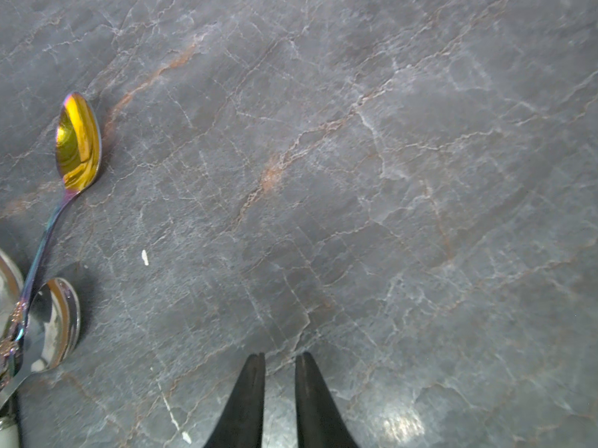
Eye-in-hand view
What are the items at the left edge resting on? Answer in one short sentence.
They are on a grey surface with a veined, marble-like pattern.
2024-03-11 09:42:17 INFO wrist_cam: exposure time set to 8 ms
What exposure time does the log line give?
8 ms
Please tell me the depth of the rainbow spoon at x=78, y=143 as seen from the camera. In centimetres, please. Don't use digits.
fourteen centimetres
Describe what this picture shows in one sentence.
A grey, marble-patterned surface with a rainbow-coloured spoon and some shiny metal items at the left edge, and two dark gripper fingers at the bottom.
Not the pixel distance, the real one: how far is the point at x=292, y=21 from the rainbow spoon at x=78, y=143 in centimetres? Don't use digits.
fifteen centimetres
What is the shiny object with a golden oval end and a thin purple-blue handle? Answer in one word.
Spoon
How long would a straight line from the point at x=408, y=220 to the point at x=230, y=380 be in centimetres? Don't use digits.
twelve centimetres
